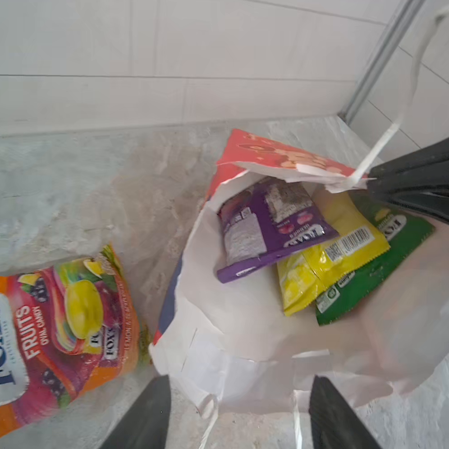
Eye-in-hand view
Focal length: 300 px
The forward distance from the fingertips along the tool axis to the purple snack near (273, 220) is 0.19 m.
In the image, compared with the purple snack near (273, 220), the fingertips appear lower.
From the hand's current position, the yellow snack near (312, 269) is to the right.
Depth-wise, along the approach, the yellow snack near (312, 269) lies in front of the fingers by 0.18 m.
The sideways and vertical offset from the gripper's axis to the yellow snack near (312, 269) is 0.07 m right and 0.09 m down.
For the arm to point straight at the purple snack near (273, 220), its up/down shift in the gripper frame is 0.04 m down.
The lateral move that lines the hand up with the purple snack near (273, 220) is 0.03 m right.
